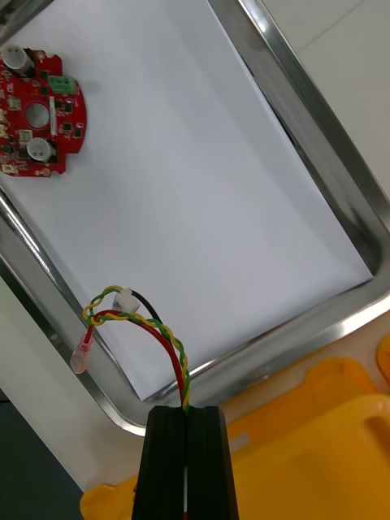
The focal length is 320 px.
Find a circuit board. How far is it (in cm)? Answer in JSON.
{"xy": [60, 119], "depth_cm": 24.3}
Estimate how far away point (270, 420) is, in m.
0.244
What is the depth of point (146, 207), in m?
0.251
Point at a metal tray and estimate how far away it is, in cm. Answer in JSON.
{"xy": [324, 147], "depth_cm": 20.9}
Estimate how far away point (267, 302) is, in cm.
25.3
